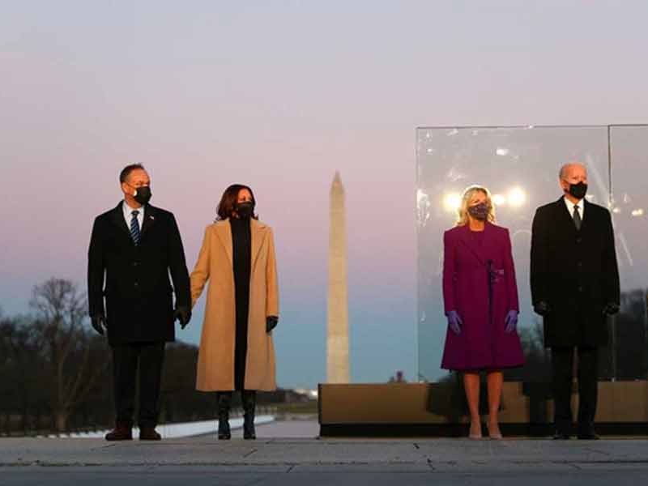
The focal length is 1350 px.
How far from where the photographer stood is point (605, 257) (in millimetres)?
9359

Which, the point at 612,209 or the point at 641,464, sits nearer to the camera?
the point at 641,464

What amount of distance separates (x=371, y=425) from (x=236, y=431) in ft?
62.1

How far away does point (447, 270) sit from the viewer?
9.52 m

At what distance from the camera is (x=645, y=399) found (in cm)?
1033

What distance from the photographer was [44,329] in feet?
233

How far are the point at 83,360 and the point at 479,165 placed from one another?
6387 centimetres

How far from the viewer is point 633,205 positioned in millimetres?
10875

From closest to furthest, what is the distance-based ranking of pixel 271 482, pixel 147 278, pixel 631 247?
pixel 271 482
pixel 147 278
pixel 631 247

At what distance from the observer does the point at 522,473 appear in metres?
6.21

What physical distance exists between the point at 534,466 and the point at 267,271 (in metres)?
3.40

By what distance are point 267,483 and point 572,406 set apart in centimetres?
503

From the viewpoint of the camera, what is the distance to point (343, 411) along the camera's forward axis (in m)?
10.5

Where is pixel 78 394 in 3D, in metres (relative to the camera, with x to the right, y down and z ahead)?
(-13.41, 8.24, 73.37)

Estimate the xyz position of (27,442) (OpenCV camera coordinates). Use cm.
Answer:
(-198, 133, 898)

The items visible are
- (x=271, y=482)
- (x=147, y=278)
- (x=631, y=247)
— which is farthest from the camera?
(x=631, y=247)

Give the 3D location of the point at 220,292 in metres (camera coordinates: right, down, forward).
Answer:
(-0.73, 0.34, 9.45)

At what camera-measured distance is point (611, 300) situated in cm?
923

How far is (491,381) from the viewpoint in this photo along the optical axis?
30.9ft

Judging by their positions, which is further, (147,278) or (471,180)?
(471,180)

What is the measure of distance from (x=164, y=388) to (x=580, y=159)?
6191cm

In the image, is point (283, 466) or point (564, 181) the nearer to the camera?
point (283, 466)

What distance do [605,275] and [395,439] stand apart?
1939mm
